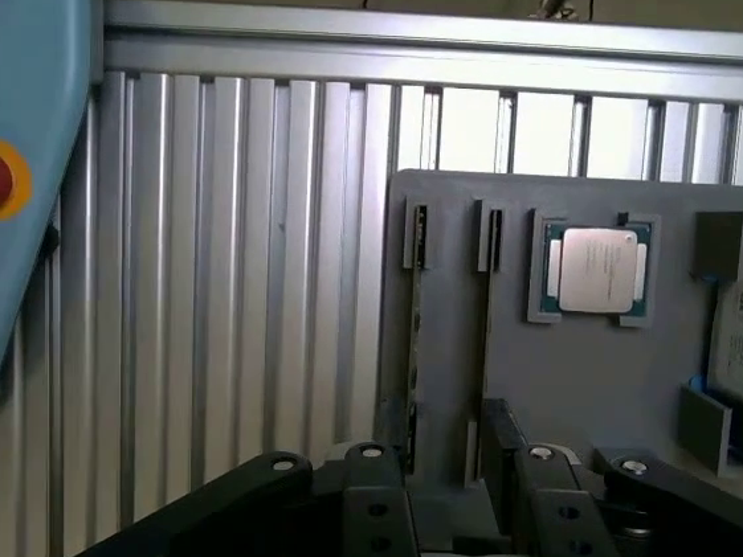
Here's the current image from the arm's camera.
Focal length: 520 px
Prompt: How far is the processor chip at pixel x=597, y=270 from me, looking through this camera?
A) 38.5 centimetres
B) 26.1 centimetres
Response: B) 26.1 centimetres

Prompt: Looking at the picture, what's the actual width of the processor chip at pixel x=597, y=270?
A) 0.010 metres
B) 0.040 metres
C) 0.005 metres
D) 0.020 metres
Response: B) 0.040 metres

